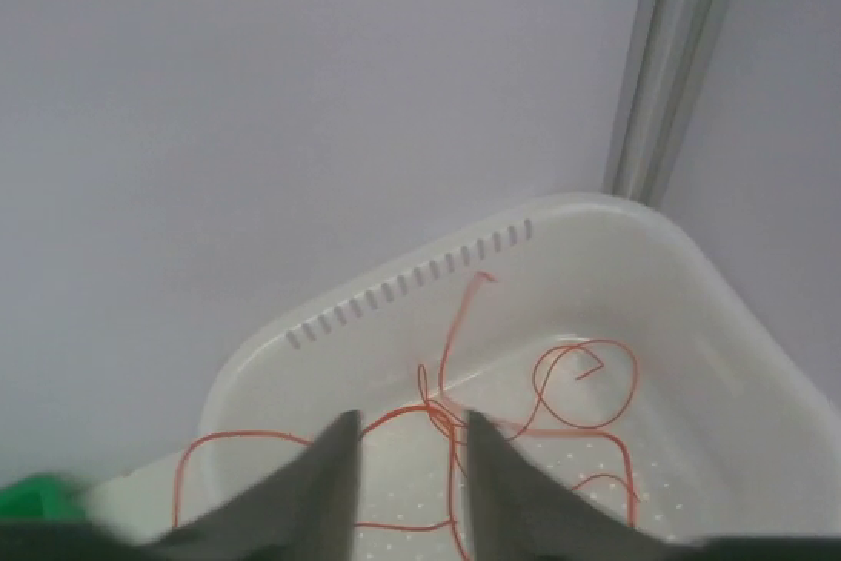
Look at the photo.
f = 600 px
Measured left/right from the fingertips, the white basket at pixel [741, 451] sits 22.3 cm right.
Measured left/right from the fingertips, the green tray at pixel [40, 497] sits 29.5 cm left.
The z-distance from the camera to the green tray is 47.2 cm.
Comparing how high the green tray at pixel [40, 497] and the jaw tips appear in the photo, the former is lower.
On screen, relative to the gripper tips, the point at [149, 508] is lower.
